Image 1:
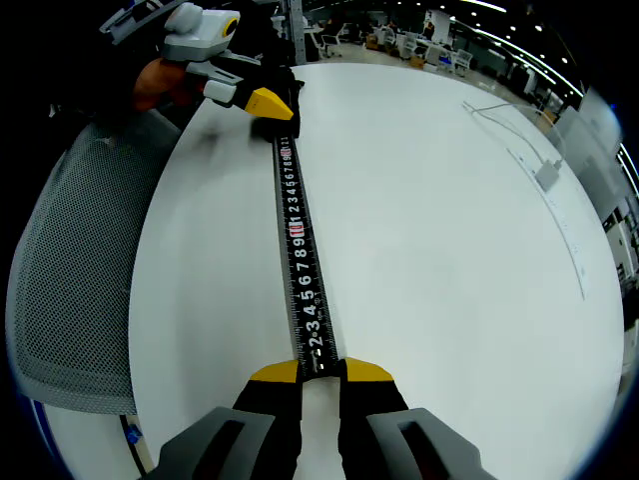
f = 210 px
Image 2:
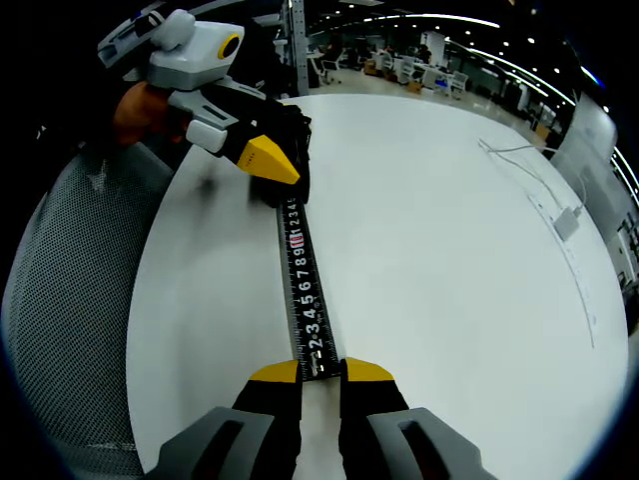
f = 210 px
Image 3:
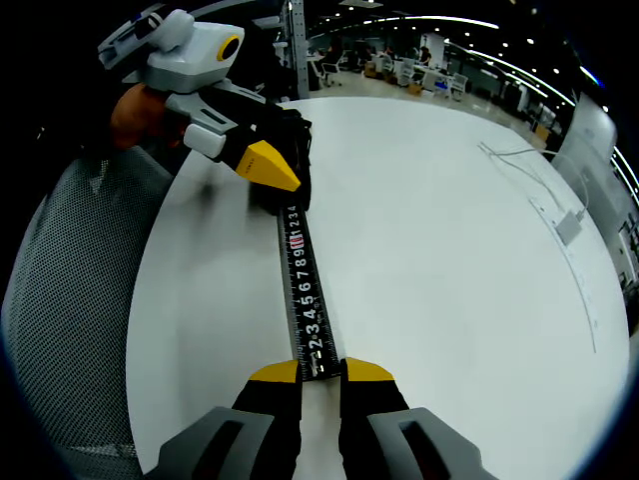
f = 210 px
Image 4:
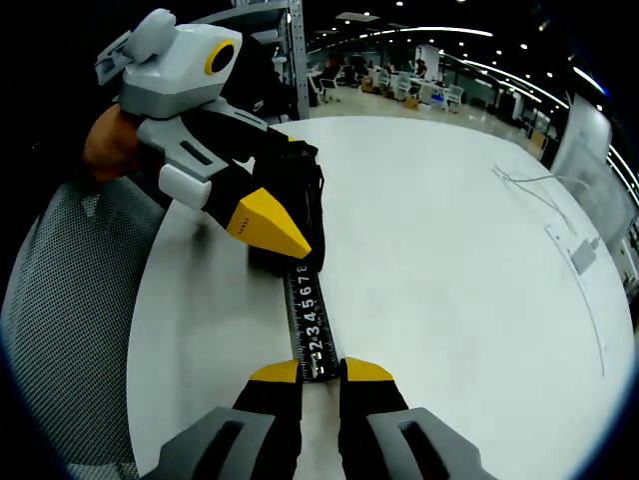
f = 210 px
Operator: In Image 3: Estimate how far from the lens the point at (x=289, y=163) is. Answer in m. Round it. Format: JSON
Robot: {"result_m": 0.17}
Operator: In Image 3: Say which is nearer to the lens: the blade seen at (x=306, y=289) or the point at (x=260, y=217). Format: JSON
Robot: {"result": "blade seen at (x=306, y=289)"}
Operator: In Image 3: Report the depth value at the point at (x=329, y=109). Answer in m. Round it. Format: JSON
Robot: {"result_m": 0.37}
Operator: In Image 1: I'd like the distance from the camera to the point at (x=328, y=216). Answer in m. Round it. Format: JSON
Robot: {"result_m": 0.17}
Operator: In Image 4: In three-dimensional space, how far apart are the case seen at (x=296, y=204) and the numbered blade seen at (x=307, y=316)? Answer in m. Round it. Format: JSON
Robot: {"result_m": 0.07}
